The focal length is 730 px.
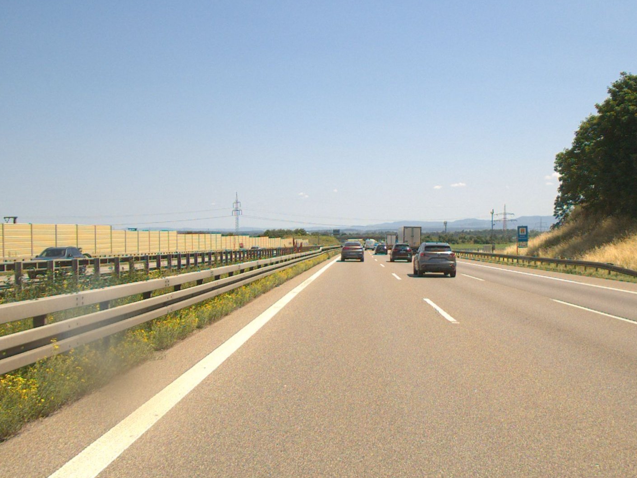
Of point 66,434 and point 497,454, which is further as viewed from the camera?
point 66,434

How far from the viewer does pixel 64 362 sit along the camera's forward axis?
6.90m

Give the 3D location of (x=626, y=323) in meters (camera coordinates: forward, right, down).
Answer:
(14.05, 6.11, 1.59)

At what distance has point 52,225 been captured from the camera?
68.4 metres

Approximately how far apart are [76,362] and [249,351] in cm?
298

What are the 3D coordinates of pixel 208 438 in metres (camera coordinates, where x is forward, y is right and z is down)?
(5.70, -0.85, 1.47)

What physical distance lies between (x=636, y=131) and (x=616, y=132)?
2450mm

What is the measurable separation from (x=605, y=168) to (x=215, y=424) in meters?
55.7

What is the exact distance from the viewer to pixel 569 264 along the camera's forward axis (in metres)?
45.1

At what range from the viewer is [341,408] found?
22.0 feet

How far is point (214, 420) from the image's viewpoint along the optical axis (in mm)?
6286

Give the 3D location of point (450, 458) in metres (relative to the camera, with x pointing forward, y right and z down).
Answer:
(5.10, 0.93, 1.48)

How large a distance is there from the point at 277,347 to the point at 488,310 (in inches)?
285

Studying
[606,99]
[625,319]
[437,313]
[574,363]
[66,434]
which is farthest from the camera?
[606,99]

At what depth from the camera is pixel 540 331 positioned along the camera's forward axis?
1266 centimetres

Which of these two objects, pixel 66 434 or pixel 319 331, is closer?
pixel 66 434

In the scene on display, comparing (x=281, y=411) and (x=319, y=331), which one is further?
(x=319, y=331)

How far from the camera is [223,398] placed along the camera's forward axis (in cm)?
714

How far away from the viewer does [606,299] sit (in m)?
20.1

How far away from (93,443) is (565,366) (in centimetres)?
583

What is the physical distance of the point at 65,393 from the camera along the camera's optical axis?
695cm

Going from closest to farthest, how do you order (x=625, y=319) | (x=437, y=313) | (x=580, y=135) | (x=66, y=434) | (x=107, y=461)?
(x=107, y=461) < (x=66, y=434) < (x=625, y=319) < (x=437, y=313) < (x=580, y=135)

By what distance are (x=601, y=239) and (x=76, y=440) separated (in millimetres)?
53836
